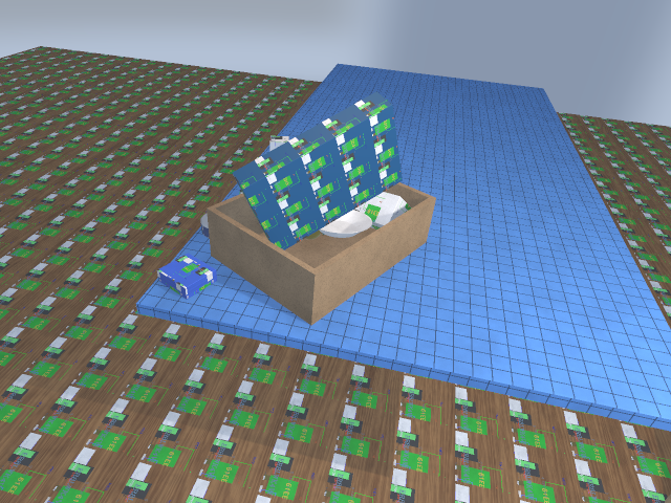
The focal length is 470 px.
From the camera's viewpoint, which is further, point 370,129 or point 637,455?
point 637,455

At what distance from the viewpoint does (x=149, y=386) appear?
1857 mm

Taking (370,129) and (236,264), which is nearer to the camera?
(370,129)

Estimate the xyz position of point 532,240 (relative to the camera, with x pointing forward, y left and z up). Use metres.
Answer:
(1.179, -0.479, 0.027)

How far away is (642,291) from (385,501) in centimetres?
103.4

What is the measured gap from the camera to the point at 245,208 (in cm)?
102.7

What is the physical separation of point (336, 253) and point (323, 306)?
211 millimetres

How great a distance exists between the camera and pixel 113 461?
159.5 cm

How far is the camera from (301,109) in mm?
1828

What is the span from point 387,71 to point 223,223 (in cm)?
172.2

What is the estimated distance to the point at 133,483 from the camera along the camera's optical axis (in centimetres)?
154.2

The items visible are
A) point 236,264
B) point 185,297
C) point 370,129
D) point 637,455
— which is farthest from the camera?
point 637,455

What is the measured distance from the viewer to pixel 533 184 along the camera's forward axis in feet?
4.703

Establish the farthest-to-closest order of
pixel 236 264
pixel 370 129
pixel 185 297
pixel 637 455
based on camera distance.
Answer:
1. pixel 637 455
2. pixel 236 264
3. pixel 185 297
4. pixel 370 129

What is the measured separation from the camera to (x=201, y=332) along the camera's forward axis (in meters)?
2.114

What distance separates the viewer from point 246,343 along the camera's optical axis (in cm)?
208.6

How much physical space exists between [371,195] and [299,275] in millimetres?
250

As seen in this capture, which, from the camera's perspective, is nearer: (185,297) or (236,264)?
(185,297)

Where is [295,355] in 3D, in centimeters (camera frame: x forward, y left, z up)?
(205.1, 17.6, -45.2)

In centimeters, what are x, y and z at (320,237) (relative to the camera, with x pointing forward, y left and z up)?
(111.2, 3.6, 3.3)

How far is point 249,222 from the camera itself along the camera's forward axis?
105.6 cm

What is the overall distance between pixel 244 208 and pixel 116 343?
1.341 m

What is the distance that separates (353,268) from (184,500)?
1111 millimetres
